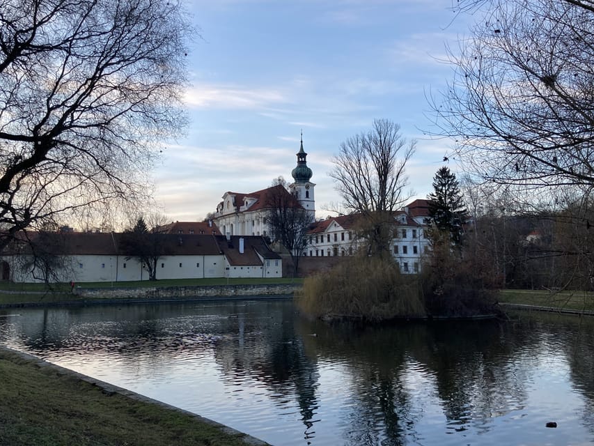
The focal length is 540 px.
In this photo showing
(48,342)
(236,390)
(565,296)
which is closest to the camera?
(565,296)

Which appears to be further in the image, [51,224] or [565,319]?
[565,319]

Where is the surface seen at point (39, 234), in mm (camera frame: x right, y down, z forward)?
(-4422, 198, 9096)

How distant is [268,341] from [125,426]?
14.1 m

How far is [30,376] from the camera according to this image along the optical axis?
11.5 m

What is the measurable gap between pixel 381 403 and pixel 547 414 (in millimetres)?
3526

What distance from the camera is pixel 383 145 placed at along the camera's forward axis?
126 feet

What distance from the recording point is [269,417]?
1139 cm

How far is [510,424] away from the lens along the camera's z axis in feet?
36.4

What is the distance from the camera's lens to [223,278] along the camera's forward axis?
6416 cm

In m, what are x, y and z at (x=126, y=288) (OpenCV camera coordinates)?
(-15.50, 5.92, 48.35)

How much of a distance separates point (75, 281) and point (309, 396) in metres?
46.0

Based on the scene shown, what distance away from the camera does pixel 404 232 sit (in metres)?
43.5

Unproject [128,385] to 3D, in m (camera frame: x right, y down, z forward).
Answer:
(-4.46, 4.30, 14.07)

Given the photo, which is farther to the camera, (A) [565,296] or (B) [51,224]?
(B) [51,224]

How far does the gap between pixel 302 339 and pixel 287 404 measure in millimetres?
10489

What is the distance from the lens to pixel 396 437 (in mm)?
10344

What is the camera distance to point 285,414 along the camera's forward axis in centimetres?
1161

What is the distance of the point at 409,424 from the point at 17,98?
942 centimetres

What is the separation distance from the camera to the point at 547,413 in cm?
1176

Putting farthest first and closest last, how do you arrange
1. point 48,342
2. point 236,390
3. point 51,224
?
point 48,342 > point 236,390 > point 51,224

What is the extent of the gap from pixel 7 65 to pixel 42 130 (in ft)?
3.40

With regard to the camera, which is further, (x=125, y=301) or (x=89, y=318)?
(x=125, y=301)
